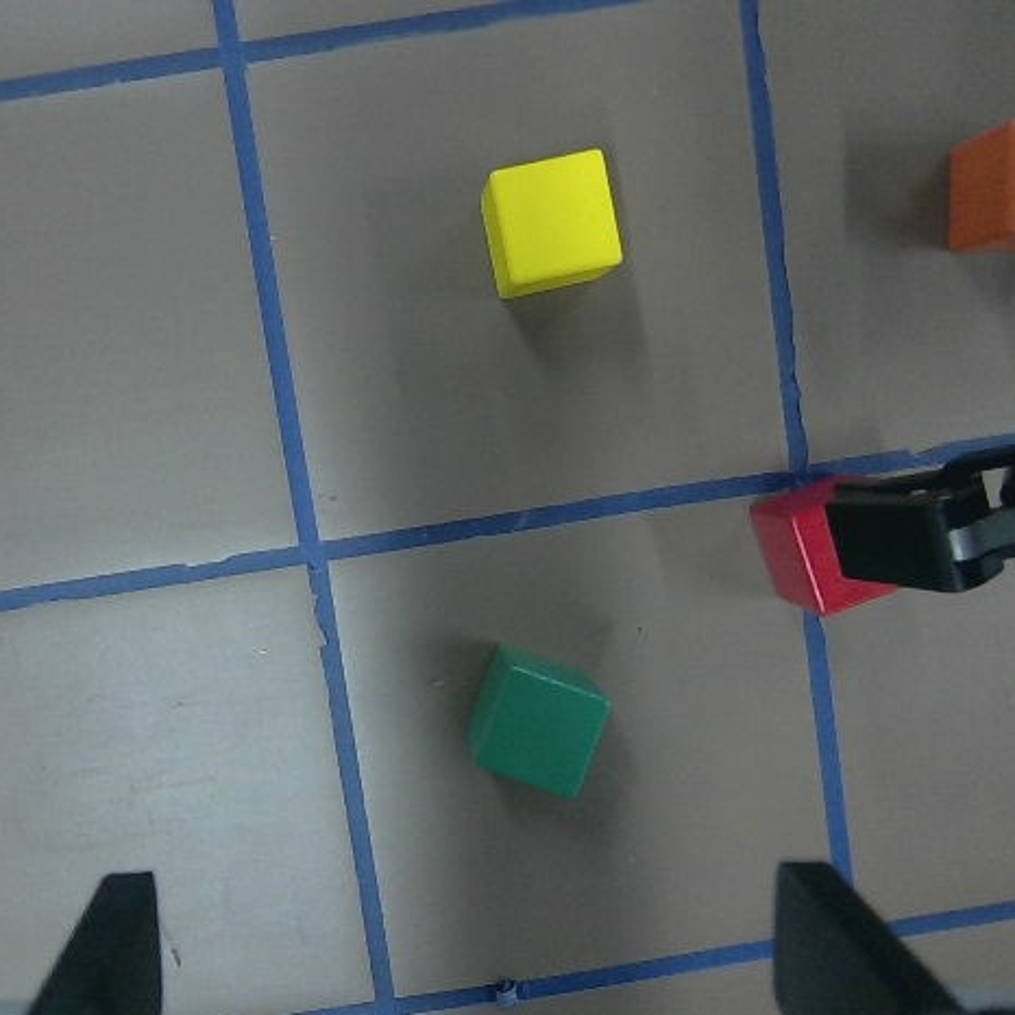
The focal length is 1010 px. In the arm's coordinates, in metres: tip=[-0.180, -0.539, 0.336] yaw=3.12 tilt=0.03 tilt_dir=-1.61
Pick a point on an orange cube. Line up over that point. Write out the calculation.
Orange cube: pixel (1007, 168)
Where the gripper would land: (406, 588)
Gap right in the picture ~ 0.263 m
Gap up in the picture ~ 0.188 m
Picture right, in the arm's axes = (cos(yaw), sin(yaw)) = (cos(3.12), sin(3.12)) = (-1.000, 0.022)
Picture up, in the arm's axes = (-sin(yaw), cos(yaw)) = (-0.022, -1.000)
Move = gap right * picture right + gap up * picture up = 0.263 * (-1.000, 0.022) + 0.188 * (-0.022, -1.000) = (-0.267, -0.182) m
New position = tip + move = (-0.180, -0.539) + (-0.267, -0.182) = (-0.447, -0.721) m
Distance to move = sqrt((-0.267)**2 + (-0.182)**2) = 0.323 m
Lined up before the move (within 0.02 m)? 0.323 >= 0.02, so no
